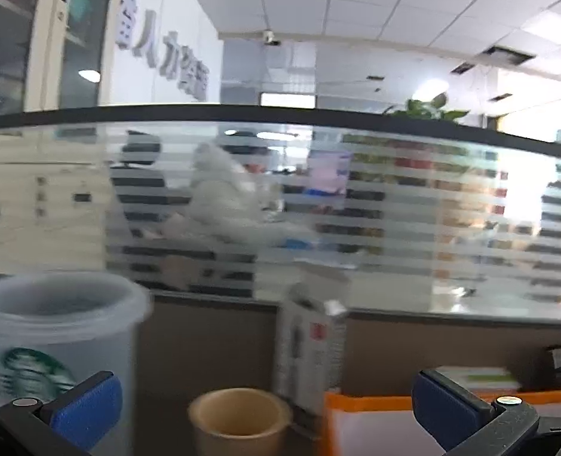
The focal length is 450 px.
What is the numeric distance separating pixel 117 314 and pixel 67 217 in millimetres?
245

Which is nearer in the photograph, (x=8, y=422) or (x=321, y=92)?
(x=8, y=422)

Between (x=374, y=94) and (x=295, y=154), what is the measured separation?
4.775 metres

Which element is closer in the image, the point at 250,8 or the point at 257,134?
the point at 257,134

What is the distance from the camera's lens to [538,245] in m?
0.467

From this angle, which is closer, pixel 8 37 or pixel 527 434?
pixel 527 434

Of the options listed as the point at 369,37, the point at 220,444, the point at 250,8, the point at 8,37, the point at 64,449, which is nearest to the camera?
the point at 64,449

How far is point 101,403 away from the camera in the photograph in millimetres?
110

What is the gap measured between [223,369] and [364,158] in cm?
28.6

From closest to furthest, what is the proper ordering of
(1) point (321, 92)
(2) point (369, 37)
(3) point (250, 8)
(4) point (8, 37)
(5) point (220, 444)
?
1. (5) point (220, 444)
2. (4) point (8, 37)
3. (3) point (250, 8)
4. (2) point (369, 37)
5. (1) point (321, 92)

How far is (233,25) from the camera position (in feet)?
14.370

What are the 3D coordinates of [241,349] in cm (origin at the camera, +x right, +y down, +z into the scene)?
(-4.5, 13.8, 49.3)

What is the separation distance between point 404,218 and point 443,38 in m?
4.498

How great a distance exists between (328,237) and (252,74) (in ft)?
15.455

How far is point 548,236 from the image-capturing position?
465 millimetres

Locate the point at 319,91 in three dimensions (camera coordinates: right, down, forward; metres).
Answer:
(0.443, -1.559, 4.903)

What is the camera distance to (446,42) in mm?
4297

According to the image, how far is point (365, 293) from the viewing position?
489 millimetres

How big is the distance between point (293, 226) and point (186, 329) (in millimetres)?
169

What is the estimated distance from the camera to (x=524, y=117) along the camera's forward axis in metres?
4.779

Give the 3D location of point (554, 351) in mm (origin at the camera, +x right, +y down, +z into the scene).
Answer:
(308, 131, 417)

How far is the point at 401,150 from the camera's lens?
0.468 meters

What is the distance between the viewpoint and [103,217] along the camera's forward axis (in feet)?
1.640
